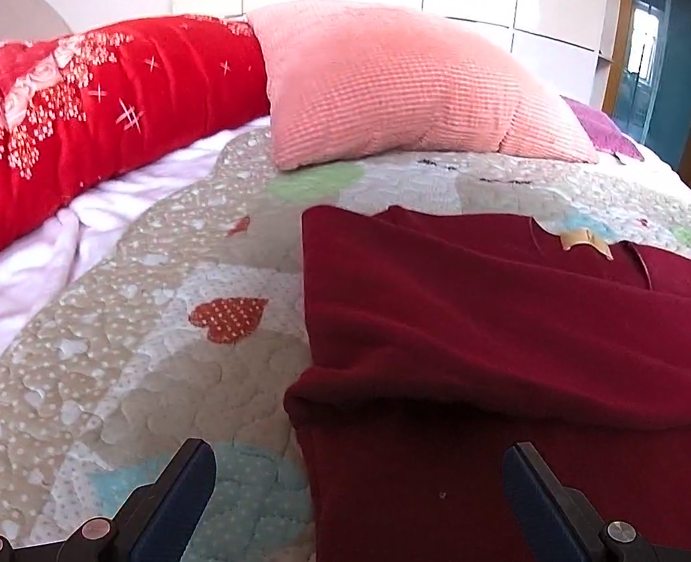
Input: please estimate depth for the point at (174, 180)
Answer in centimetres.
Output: 41.5 cm
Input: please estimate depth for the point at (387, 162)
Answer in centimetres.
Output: 39.4 cm
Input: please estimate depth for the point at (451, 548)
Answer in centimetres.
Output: 10.9 cm
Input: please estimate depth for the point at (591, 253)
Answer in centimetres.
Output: 27.5 cm
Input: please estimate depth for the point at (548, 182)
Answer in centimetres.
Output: 40.0 cm
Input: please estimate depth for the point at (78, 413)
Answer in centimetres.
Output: 16.0 cm
